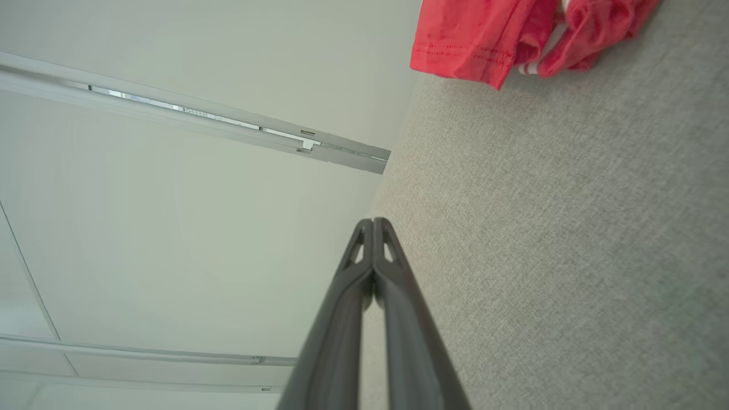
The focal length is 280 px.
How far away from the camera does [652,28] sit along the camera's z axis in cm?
11.9

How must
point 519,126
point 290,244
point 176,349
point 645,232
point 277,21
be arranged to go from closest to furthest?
point 645,232 < point 519,126 < point 277,21 < point 290,244 < point 176,349

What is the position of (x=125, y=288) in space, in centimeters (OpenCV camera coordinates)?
(-77.6, 28.0, 88.2)

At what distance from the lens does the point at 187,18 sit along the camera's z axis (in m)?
0.545

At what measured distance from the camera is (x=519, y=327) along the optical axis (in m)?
0.157

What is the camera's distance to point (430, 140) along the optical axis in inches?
11.73

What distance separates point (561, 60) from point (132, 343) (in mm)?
1450

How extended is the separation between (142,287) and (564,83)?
1164 mm

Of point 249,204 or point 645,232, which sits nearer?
point 645,232

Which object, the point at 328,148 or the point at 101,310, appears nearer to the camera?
the point at 328,148

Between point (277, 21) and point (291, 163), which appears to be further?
point (291, 163)

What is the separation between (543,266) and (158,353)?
4.677 ft

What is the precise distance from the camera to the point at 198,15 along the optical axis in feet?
1.790

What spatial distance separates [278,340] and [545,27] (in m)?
1.287

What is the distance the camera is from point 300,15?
57.1 cm

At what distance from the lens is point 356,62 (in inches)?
25.00

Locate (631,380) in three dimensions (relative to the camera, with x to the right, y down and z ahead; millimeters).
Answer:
(107, 72, 107)

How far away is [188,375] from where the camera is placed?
1.193 metres

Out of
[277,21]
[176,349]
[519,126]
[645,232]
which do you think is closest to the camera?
[645,232]

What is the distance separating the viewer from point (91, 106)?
597 mm

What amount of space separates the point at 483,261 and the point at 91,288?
1.204 metres

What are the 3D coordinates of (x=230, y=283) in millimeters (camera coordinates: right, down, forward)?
(-449, 273, 933)

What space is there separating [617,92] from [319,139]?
2.117 ft
